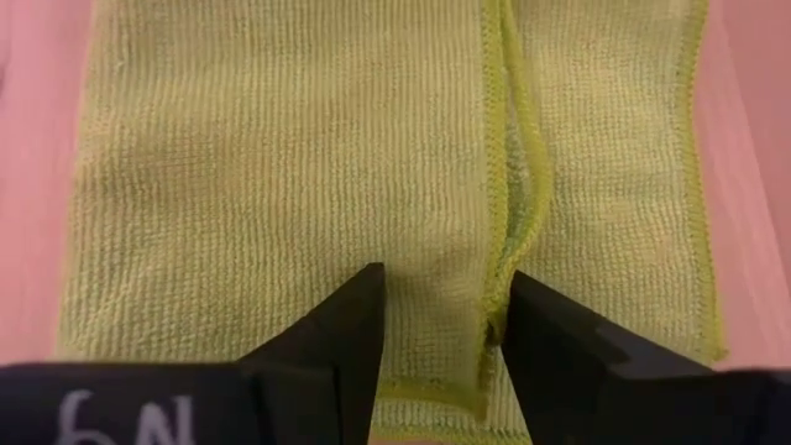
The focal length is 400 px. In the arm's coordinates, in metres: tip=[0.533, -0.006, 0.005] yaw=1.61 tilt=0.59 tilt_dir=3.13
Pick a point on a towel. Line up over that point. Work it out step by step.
Towel: at (273, 162)
Going straight down, the gripper lands at: (433, 292)
Error right in the image ≈ -0.048 m
Error up in the image ≈ 0.037 m
Image right, in the arm's axes = (cos(yaw), sin(yaw)) = (cos(1.61), sin(1.61)) = (-0.039, 0.999)
Image up, in the arm's axes = (-sin(yaw), cos(yaw)) = (-0.999, -0.039)
Move = error right × image right + error up × image up = -0.048 × (-0.039, 0.999) + 0.037 × (-0.999, -0.039) = (-0.035, -0.049) m
Target = tip + move = (0.533, -0.006) + (-0.035, -0.049) = (0.498, -0.055) m
Length of the move = √((-0.035)² + (-0.049)²) = 0.060 m
Lined up to begin with (within 0.02 m)? 0.060 ≥ 0.02, so no
